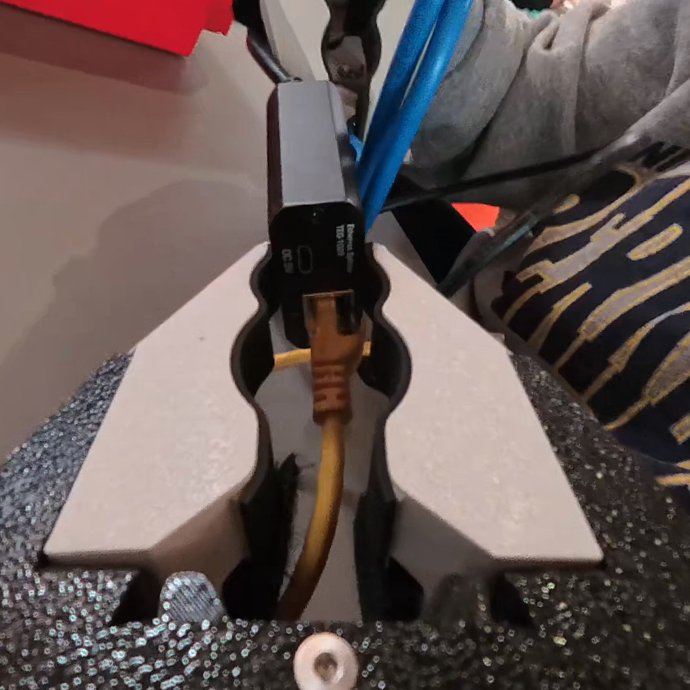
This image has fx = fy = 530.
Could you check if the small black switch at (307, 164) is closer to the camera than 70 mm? No
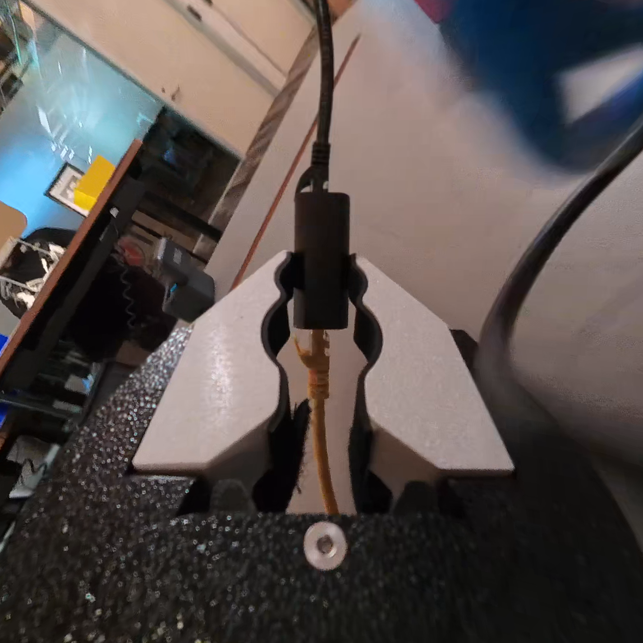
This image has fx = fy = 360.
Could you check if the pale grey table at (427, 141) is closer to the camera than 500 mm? Yes
